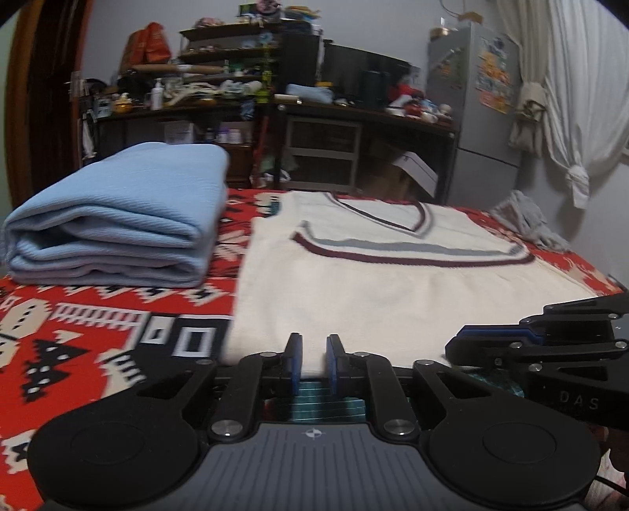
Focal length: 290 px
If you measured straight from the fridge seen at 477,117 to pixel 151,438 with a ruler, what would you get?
1767 millimeters

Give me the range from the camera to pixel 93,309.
185 millimeters

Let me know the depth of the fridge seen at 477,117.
1255 millimeters

